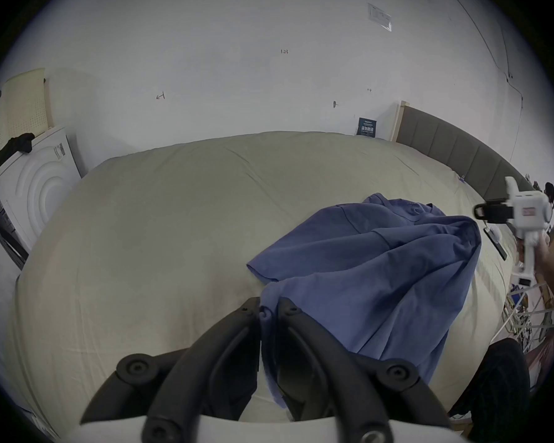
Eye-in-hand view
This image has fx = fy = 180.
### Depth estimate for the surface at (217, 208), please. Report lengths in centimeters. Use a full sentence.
Relative to the camera, the surface at (217, 208) sits at a depth of 34 centimeters.

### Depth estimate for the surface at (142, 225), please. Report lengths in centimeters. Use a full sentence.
Relative to the camera, the surface at (142, 225) sits at a depth of 29 centimeters.

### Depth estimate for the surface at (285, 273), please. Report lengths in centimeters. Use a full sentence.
Relative to the camera, the surface at (285, 273) sits at a depth of 22 centimeters.

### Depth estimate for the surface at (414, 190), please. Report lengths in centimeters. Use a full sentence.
Relative to the camera, the surface at (414, 190) sits at a depth of 47 centimeters.

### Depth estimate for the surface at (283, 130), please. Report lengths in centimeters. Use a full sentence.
Relative to the camera, the surface at (283, 130) sits at a depth of 93 centimeters.

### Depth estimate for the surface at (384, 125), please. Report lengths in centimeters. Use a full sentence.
Relative to the camera, the surface at (384, 125) sits at a depth of 107 centimeters.

